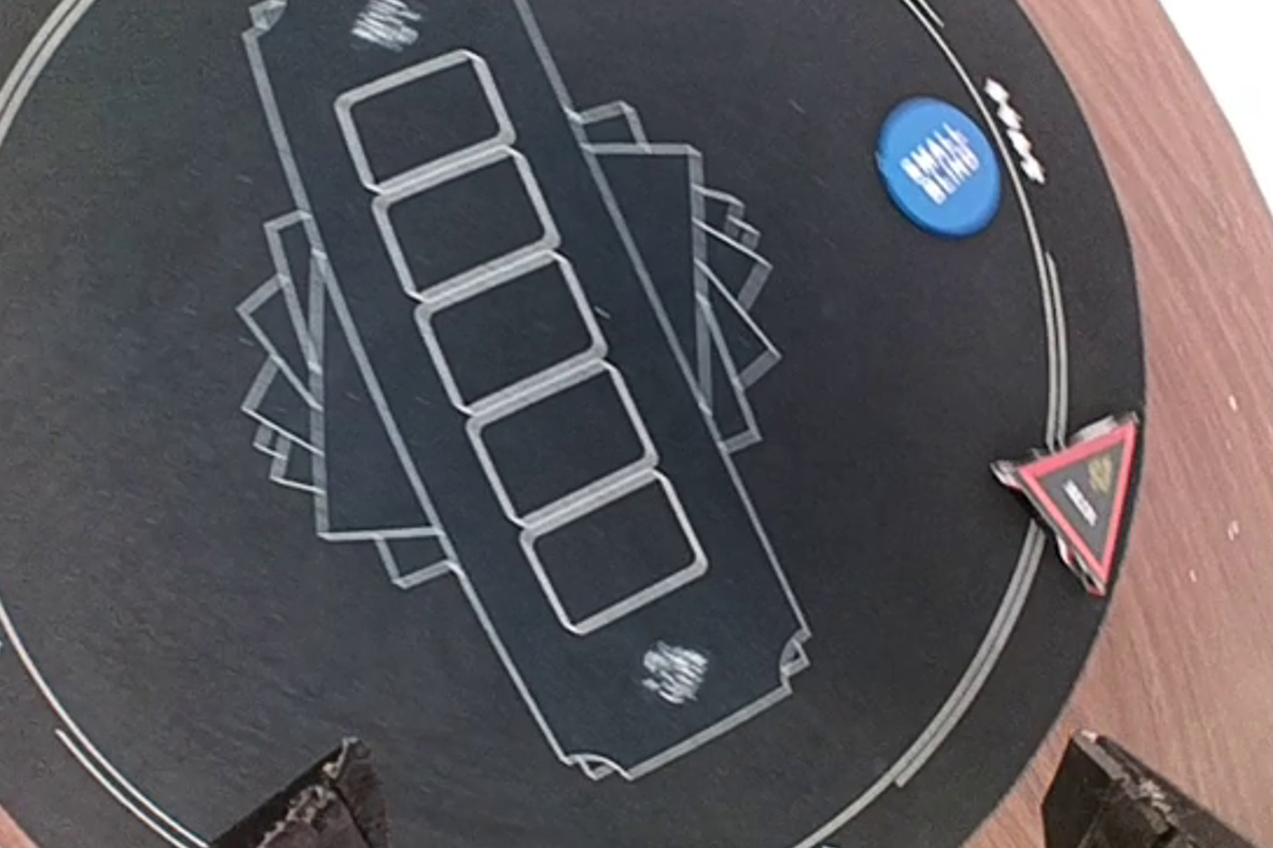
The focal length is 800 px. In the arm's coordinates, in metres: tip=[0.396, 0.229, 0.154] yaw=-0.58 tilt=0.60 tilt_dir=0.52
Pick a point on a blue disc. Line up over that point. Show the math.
Blue disc: pixel (937, 160)
Where the gripper would land: (581, 618)
Error right in the picture: about 0.122 m
Error up in the picture: about 0.149 m
Picture right, in the arm's axes = (cos(yaw), sin(yaw)) = (cos(-0.58), sin(-0.58)) = (0.836, -0.548)
Picture up, in the arm's axes = (-sin(yaw), cos(yaw)) = (0.548, 0.836)
Move = error right * picture right + error up * picture up = 0.122 * (0.836, -0.548) + 0.149 * (0.548, 0.836) = (0.184, 0.058) m
Target = tip + move = (0.396, 0.229) + (0.184, 0.058) = (0.580, 0.287) m
Length of the move = sqrt(0.184^2 + 0.058^2) = 0.193 m
Lined up before the move (within 0.02 m)? 0.193 >= 0.02, so no
